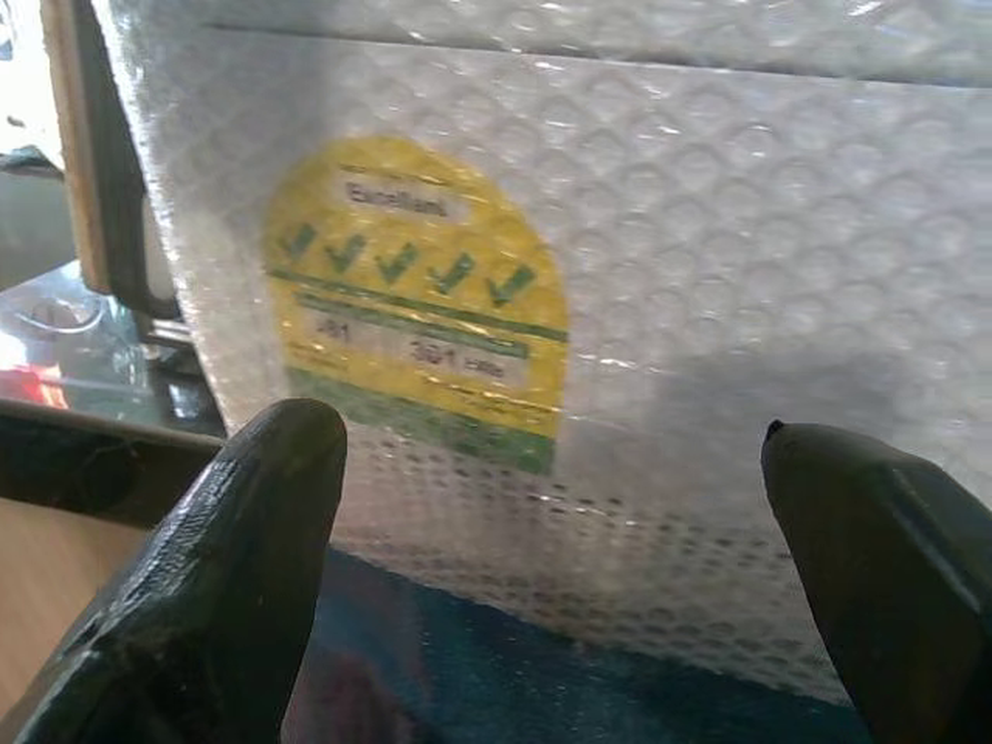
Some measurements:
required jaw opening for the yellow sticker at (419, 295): 8 centimeters
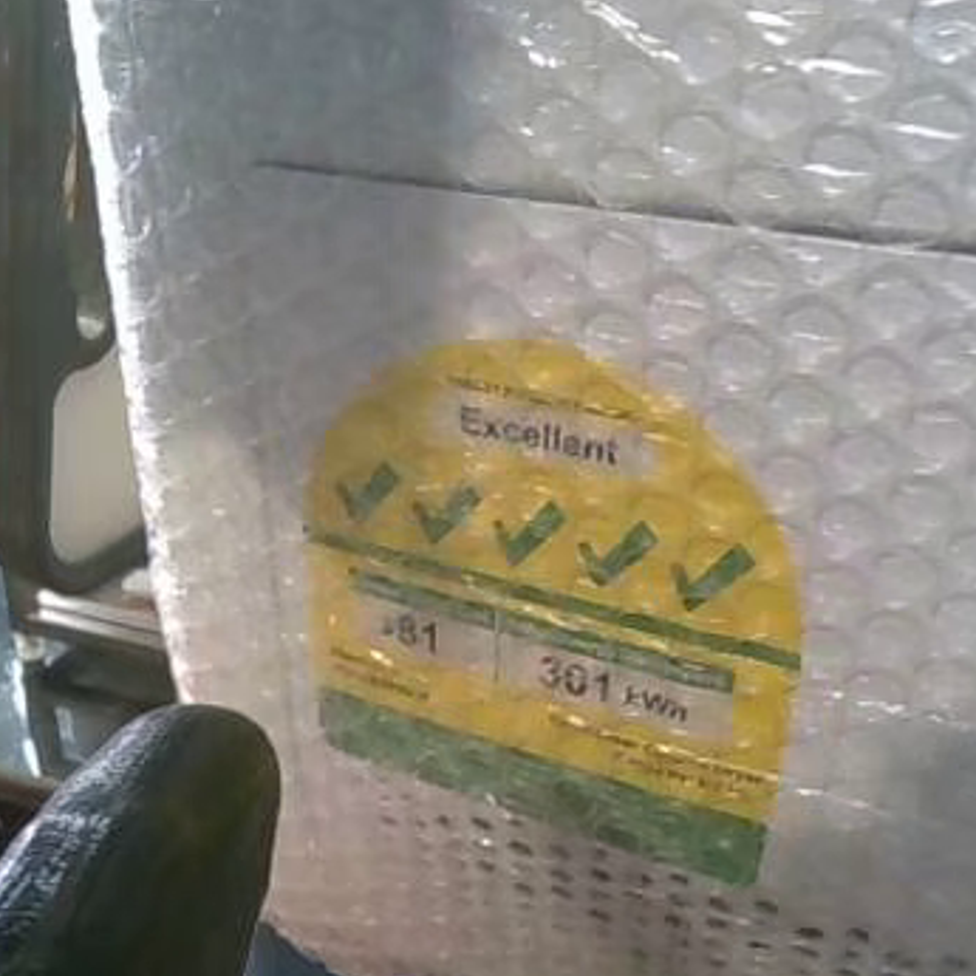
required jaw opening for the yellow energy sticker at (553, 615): 8 centimeters
